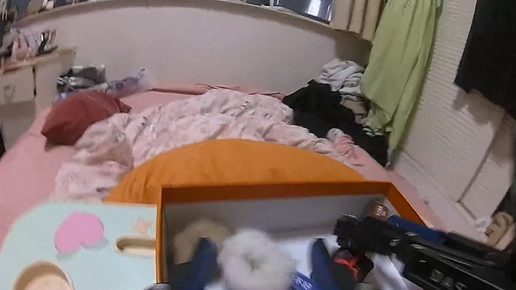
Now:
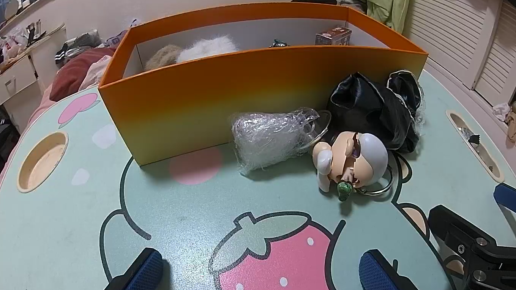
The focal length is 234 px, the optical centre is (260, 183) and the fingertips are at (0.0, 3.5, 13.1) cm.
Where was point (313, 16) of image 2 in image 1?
[354, 192]
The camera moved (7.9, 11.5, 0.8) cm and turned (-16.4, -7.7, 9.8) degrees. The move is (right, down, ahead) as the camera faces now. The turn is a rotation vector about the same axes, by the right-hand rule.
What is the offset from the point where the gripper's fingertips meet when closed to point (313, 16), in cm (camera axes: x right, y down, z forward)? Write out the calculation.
In image 1: (354, 192)
Lens distortion: too large to triangulate
Depth by eye ~ 20.0 cm
Right of the camera ~ 5.7 cm
Down from the camera ~ -17.9 cm
From the fingertips = (right, down, depth) - fingertips = (5.7, -17.9, 20.0) - (0.0, 3.5, 13.1) = (5.7, -21.4, 6.9) cm
Between the fingers? no
